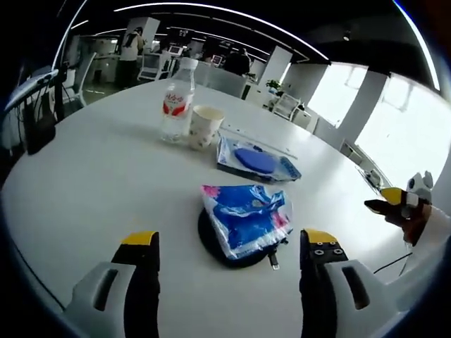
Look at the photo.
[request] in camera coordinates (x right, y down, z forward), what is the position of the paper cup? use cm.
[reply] (-4.0, -8.7, 25.7)
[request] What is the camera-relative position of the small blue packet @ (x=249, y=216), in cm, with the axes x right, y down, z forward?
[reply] (2.7, 6.5, 18.9)
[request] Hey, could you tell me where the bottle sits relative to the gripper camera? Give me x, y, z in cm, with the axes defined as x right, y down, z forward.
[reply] (-8.9, -12.8, 23.3)
